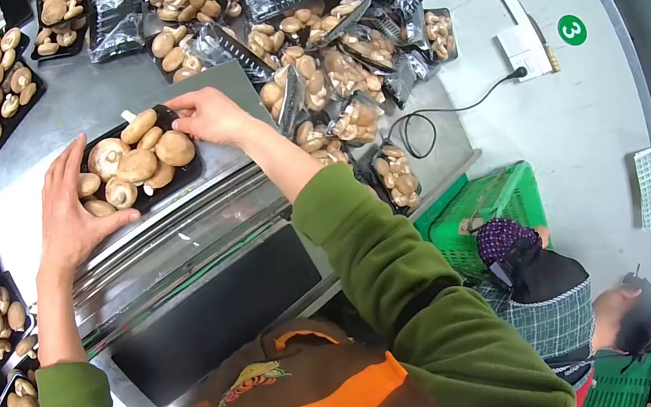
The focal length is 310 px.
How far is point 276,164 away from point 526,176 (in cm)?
97.7

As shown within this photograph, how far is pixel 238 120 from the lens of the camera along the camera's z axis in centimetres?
37.4

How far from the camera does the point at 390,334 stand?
29.3 centimetres

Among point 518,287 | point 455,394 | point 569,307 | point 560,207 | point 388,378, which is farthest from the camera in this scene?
point 560,207

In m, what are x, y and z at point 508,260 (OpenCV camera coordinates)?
(0.416, 0.123, 0.605)

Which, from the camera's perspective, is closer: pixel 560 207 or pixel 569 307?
pixel 569 307

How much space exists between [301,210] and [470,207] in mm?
759

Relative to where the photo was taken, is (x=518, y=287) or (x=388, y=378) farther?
(x=518, y=287)

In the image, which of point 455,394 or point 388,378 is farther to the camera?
point 388,378

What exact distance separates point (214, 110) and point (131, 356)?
0.39 metres

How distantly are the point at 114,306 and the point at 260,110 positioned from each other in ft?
1.25

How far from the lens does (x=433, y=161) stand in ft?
3.14

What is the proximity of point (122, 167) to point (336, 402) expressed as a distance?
34.1 centimetres

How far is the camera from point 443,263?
1.020 ft

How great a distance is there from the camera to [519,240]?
59.3cm

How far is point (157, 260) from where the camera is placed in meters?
0.38

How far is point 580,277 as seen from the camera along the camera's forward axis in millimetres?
455

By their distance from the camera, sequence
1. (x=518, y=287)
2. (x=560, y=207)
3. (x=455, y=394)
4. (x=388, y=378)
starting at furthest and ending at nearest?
(x=560, y=207), (x=518, y=287), (x=388, y=378), (x=455, y=394)

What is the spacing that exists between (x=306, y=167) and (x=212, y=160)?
165mm

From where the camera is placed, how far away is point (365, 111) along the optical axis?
0.68 metres

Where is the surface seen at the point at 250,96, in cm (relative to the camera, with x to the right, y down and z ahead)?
(-12.5, -18.0, 48.7)

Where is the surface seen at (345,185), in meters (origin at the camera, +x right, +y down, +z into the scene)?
(0.022, -0.020, 0.341)

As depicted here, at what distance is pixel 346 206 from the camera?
0.34m
